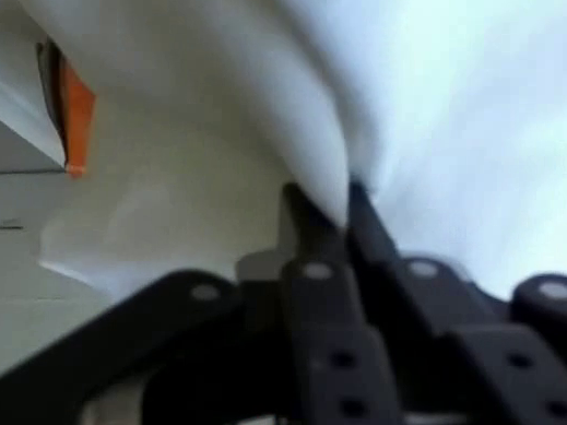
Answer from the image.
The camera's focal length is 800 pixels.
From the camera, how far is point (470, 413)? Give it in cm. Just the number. 10
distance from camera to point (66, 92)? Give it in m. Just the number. 0.39
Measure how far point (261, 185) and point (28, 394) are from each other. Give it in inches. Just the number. 3
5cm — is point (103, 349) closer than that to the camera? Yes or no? No
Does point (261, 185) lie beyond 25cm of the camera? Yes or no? No
